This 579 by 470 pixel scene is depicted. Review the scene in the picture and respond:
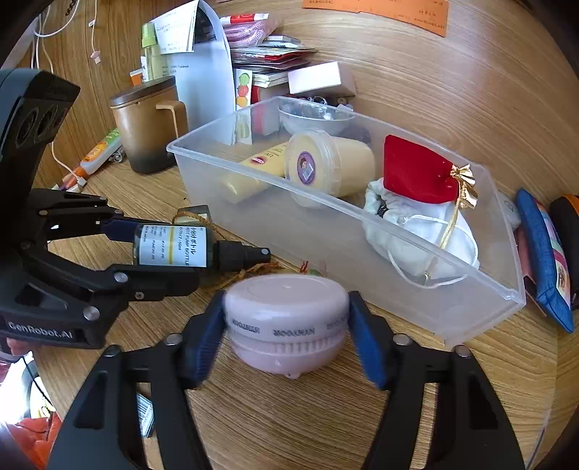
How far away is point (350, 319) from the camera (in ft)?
0.327

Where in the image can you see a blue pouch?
(543, 246)

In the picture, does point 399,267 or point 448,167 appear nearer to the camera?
point 399,267

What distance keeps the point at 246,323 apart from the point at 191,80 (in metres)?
0.343

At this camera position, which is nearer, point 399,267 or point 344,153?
point 399,267

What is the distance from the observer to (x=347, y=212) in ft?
0.330

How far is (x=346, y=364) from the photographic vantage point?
0.122 metres

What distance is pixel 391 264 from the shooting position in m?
0.109

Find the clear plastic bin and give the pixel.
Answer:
(344,253)

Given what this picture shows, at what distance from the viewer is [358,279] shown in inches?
5.41

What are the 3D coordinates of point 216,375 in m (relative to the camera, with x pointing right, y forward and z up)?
(-0.043, 0.114, -0.083)

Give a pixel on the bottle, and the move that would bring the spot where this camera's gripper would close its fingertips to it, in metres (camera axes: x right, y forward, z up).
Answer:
(170, 246), offset (-0.069, -0.011, 0.033)

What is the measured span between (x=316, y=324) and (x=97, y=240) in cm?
23.3

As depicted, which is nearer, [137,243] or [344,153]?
[137,243]

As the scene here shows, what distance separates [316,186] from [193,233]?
0.334ft

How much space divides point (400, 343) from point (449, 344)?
10.2cm

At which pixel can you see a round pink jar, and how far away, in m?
(286,300), 0.089 m

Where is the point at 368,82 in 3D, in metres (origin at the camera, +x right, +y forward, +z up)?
(0.119, 0.247, 0.229)

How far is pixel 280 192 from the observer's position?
117mm

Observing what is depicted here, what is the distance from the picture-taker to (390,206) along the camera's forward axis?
164 mm

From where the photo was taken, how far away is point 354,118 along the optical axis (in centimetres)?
20.3
